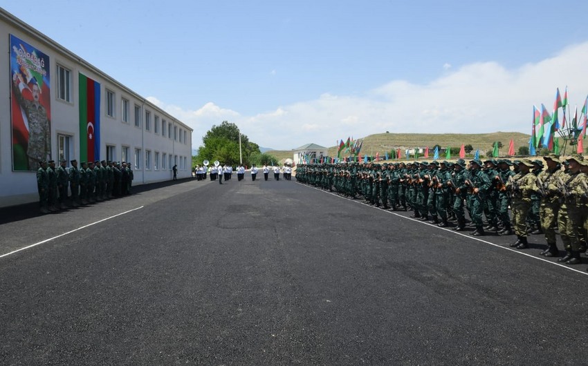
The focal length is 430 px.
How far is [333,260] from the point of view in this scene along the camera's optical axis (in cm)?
739

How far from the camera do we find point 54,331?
166 inches

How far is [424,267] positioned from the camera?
273 inches

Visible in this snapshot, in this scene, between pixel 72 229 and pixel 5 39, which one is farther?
pixel 5 39

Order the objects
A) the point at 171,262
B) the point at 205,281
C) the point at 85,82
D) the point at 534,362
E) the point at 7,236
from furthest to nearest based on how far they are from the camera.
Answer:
the point at 85,82
the point at 7,236
the point at 171,262
the point at 205,281
the point at 534,362

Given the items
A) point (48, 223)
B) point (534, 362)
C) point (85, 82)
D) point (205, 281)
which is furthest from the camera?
point (85, 82)

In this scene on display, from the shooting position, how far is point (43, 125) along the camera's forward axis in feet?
62.6

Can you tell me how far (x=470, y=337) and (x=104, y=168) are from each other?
61.6 ft

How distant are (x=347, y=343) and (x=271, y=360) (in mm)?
780

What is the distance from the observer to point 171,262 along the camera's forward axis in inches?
281

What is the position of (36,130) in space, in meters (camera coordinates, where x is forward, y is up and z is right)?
(18.47, 2.29, -11.17)

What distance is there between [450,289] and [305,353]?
2.83m

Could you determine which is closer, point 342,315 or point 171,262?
point 342,315

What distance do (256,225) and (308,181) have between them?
28.8m

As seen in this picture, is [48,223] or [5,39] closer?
[48,223]

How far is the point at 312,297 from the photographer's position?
5359mm

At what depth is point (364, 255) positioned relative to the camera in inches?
309

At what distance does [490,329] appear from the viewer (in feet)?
14.4

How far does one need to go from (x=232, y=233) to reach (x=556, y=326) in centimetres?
704

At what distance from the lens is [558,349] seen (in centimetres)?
393

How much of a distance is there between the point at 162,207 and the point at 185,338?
41.2 ft

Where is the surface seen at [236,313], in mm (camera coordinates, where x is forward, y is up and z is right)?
(4746, -1460, -643)

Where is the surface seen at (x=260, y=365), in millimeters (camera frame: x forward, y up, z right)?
(3555, -1527, -280)
